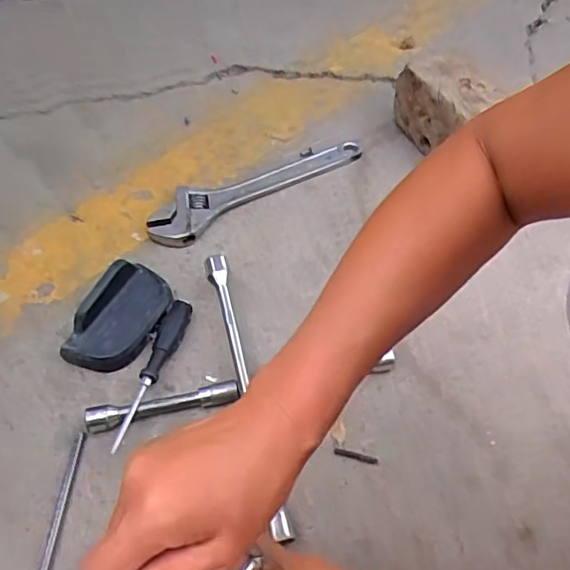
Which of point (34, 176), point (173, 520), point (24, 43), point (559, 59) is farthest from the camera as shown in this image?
point (559, 59)

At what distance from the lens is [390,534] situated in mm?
550

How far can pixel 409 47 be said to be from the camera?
3.771ft

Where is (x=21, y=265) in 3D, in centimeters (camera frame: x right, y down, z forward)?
(-35.1, -2.7, 73.5)

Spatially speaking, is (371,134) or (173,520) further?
(371,134)

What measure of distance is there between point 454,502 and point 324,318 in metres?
0.352

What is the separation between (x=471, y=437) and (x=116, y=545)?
45.7 cm

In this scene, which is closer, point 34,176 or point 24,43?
point 34,176

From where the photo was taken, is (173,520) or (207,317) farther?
(207,317)

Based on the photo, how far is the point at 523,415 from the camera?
62.4cm

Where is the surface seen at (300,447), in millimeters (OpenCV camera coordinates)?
(8, 85, 290)

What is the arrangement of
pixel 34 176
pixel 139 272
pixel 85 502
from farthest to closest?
pixel 34 176 → pixel 139 272 → pixel 85 502

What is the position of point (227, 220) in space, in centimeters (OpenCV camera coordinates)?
(-8.2, -9.3, 79.1)

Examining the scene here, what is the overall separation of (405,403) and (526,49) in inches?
37.30

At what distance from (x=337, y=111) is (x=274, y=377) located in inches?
29.65

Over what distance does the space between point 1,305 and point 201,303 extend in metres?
0.255

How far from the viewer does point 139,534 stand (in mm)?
253

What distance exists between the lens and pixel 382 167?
0.875 meters

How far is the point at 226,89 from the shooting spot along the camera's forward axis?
3.246ft

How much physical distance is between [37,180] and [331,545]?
2.071ft

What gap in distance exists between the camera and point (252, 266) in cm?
74.6

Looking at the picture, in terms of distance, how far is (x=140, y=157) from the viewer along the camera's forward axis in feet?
2.789

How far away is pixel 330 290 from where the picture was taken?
344 millimetres
